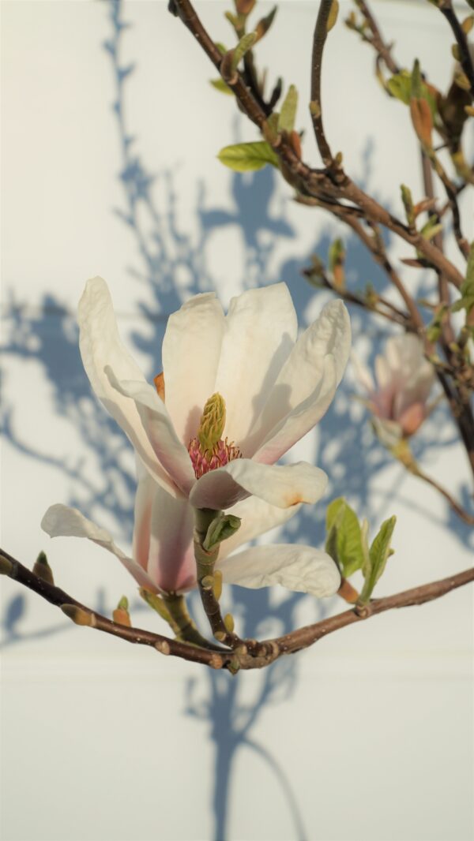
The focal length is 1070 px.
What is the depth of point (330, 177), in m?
0.458
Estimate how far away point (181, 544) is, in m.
0.418
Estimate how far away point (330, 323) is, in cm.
36.4
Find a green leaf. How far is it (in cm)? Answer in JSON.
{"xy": [377, 558], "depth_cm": 42.7}
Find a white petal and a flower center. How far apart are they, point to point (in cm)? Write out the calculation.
White petal: pixel (124, 368), depth: about 37.4 cm
Flower center: pixel (212, 439), depth: about 37.4 cm
Offset in the image plane: about 3.9 cm
Depth offset = 37.4 - 37.4 = 0.0 cm
Straight-line distance = sqrt(offset in the image plane^2 + depth offset^2) = sqrt(3.9^2 + 0.0^2) = 3.9 cm
